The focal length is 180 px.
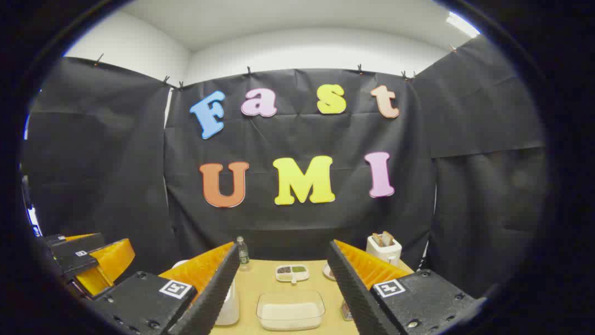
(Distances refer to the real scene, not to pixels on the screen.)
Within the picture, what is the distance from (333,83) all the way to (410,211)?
1.155 meters

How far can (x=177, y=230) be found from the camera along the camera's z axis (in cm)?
93.5

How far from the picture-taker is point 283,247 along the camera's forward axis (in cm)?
97.8

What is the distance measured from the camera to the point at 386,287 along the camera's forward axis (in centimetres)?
6.1

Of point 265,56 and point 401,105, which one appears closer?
point 401,105

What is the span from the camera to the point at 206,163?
100.9 centimetres

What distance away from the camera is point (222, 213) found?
1.002 m

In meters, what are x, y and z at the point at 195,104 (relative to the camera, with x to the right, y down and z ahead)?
(-0.680, -0.500, 0.999)

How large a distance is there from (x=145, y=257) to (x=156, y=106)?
1150 millimetres

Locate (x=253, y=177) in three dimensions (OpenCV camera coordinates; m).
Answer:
(-0.267, 0.070, 1.053)

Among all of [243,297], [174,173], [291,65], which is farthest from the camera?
[291,65]

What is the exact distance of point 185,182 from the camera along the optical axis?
968mm

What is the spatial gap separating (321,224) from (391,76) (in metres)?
1.485

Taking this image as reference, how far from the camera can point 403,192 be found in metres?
1.022

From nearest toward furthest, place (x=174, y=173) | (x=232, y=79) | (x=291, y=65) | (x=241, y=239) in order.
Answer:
(x=241, y=239), (x=174, y=173), (x=232, y=79), (x=291, y=65)

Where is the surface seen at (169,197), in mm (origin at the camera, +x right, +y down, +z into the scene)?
(-844, 214, 937)

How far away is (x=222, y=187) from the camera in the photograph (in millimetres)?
1016

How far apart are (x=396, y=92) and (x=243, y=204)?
150.3 cm

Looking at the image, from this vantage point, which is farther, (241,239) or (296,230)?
(296,230)

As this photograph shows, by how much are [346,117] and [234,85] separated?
0.827 metres

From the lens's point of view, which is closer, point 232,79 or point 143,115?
point 143,115

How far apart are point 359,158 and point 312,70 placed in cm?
81.7

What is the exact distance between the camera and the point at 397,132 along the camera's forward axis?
109.1 cm
